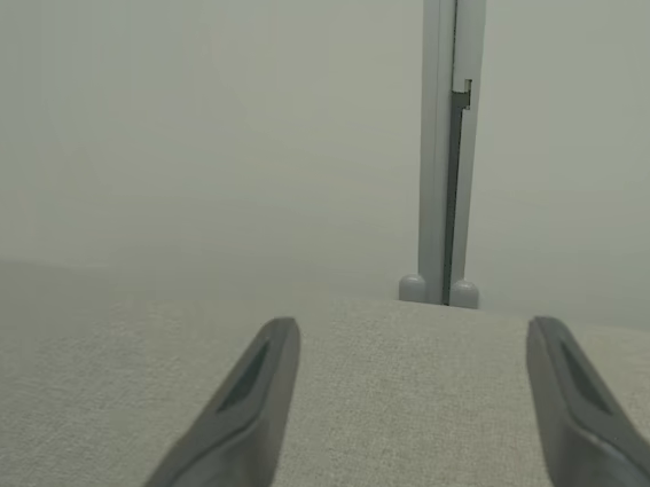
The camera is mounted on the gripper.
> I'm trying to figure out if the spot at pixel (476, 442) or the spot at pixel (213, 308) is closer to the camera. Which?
The spot at pixel (476, 442), by the look of it.
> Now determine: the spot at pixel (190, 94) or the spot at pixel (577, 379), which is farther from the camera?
That would be the spot at pixel (190, 94).
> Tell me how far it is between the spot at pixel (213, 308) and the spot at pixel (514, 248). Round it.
About 17 inches, straight-line.
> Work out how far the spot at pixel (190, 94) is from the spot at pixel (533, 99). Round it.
Around 18 inches, point to point.
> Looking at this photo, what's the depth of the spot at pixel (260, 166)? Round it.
Roughly 31 inches from the viewpoint.
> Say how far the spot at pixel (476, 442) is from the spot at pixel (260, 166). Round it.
23 inches or so.
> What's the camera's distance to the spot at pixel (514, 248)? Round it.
The spot at pixel (514, 248) sits about 28 inches away.
